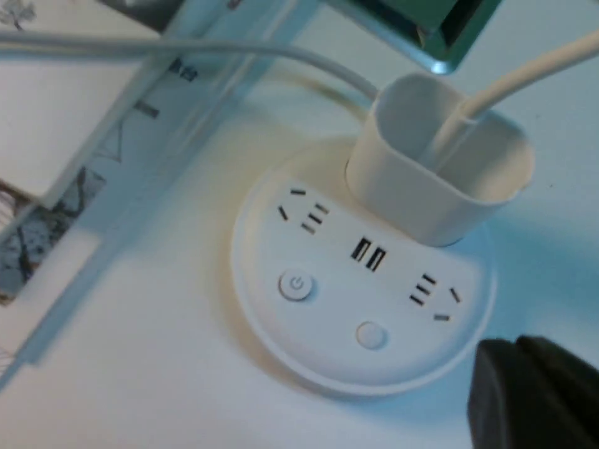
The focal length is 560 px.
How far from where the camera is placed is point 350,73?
32.4 centimetres

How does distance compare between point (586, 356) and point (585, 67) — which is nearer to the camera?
point (586, 356)

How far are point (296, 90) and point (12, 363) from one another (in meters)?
0.202

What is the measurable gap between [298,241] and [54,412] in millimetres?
137

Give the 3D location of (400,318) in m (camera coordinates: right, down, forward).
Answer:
(0.047, 0.044, 0.262)

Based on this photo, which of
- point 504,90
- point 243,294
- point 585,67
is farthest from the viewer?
point 585,67

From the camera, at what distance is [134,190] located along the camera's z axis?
0.294 metres

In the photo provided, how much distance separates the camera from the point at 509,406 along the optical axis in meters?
0.088

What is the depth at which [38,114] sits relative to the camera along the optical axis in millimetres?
258

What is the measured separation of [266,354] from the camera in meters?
0.280

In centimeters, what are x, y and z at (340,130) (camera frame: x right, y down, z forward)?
(2.3, -5.3, 32.0)

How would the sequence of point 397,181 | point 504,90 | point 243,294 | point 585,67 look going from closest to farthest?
point 504,90 → point 397,181 → point 243,294 → point 585,67

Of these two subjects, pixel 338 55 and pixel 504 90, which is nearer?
pixel 504 90

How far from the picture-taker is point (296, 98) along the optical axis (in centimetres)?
32.1

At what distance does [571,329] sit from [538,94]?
0.140 meters

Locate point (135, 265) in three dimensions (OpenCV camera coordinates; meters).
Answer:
(-0.082, 0.021, 0.286)

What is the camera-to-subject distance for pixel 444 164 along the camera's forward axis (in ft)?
0.810

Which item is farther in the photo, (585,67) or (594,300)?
(585,67)

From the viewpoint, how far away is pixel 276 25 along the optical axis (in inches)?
12.83

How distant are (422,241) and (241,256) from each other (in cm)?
8.7

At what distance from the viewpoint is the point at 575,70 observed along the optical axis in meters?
0.348

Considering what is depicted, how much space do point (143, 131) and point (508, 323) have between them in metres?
0.218

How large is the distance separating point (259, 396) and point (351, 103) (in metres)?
0.169
